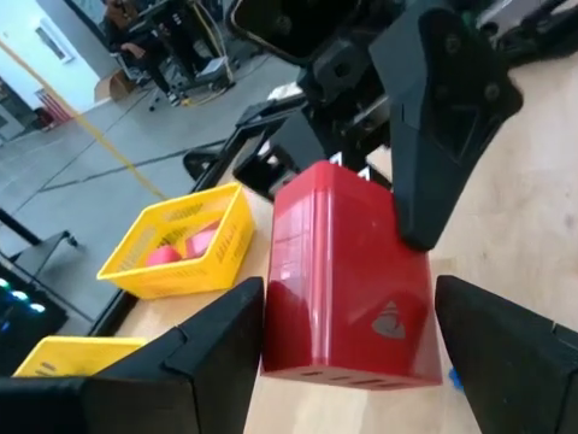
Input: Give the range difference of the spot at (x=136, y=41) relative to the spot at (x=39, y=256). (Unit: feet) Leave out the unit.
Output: 5.1
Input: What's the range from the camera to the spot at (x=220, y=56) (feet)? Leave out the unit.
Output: 14.8
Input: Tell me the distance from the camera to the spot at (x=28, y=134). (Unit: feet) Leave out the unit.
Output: 20.6
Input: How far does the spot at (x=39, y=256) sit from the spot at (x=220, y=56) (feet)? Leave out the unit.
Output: 9.4
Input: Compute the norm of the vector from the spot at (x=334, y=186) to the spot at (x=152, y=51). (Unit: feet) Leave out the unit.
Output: 16.4
